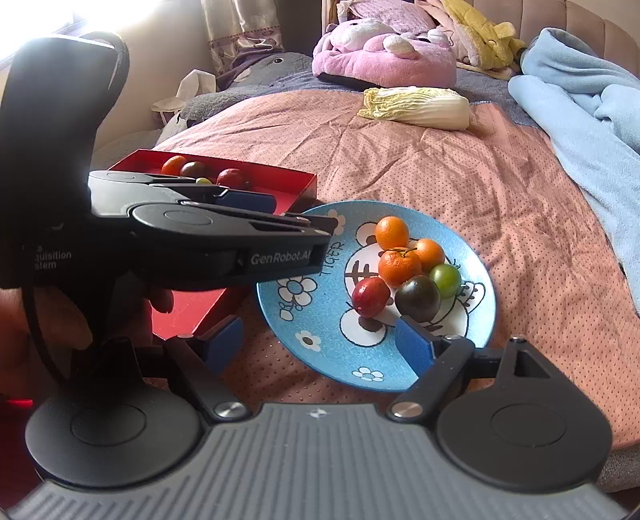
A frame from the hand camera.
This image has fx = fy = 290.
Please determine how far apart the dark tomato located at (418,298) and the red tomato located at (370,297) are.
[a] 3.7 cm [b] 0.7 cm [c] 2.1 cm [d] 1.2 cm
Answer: a
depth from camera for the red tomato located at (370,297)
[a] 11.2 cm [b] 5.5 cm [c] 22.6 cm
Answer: c
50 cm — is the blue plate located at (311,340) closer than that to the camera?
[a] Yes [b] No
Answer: a
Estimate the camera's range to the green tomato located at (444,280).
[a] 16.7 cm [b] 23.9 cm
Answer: b
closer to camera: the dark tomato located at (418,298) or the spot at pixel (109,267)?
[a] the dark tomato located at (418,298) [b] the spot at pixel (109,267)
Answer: b
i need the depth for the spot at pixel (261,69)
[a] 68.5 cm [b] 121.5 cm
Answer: b
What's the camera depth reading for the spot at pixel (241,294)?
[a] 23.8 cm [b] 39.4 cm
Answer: a
